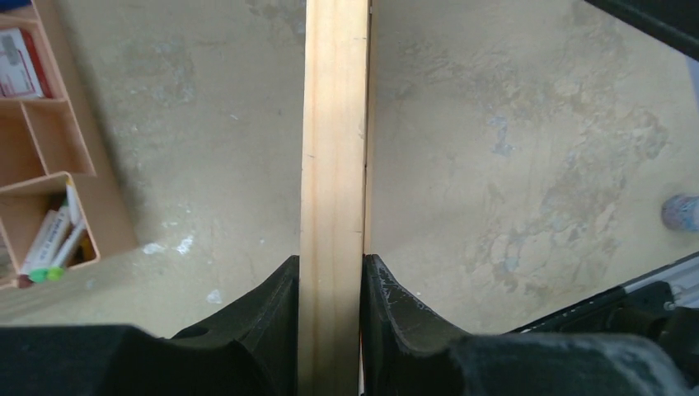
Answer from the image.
Give me the depth of the spot at (496, 124).
Options: 485 mm | 237 mm | 116 mm | 994 mm
-> 485 mm
I'm wondering how far the spot at (391, 95) is from the spot at (340, 265).
Options: 378 mm | 179 mm
-> 378 mm
quick q: the spot at (462, 54) under 1000 mm from the cam?
Options: Yes | No
-> Yes
Is the spot at (340, 265) further back in the scene than the spot at (70, 208)?
Options: Yes | No
-> No
Distance of the spot at (330, 28) from the lens?
Options: 12 mm | 54 mm | 115 mm | 26 mm
-> 115 mm
How far does the spot at (391, 95) lie from the point of view of this shot?
Options: 261 mm | 456 mm
-> 456 mm
